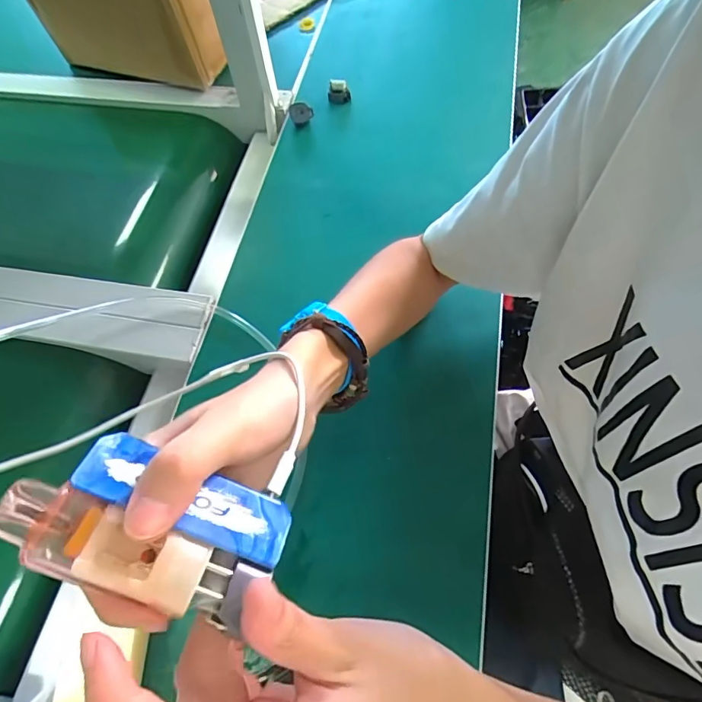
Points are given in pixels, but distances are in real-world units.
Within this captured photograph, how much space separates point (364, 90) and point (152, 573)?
88.9 cm

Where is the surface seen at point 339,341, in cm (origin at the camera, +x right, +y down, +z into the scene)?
(-0.7, -0.6, 27.8)

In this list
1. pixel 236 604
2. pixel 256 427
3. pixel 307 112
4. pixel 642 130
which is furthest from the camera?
pixel 307 112

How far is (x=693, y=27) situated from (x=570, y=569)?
35.9 cm

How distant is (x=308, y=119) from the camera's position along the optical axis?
1.956ft

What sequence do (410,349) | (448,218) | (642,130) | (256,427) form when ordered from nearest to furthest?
(256,427)
(642,130)
(448,218)
(410,349)

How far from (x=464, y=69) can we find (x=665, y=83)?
1122 millimetres

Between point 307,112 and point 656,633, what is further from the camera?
point 307,112

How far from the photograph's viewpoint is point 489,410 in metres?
0.42

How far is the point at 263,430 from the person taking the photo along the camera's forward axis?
18.8 cm

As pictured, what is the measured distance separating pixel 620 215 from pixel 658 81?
64mm

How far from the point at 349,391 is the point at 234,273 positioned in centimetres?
27.0

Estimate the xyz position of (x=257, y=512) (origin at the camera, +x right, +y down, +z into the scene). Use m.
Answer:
(-0.035, 0.061, 0.172)

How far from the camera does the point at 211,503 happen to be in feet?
0.55

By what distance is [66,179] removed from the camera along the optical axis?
66.7cm

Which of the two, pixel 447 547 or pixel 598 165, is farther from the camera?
pixel 447 547

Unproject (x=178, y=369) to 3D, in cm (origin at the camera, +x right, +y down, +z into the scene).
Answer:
(-17.9, 1.9, 47.2)

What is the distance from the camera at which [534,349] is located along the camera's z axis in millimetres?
365

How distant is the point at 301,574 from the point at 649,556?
238mm

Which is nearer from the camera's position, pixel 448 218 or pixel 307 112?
pixel 448 218

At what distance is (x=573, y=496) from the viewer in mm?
389

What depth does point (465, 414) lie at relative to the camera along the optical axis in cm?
41.9

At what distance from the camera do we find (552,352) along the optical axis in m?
0.34
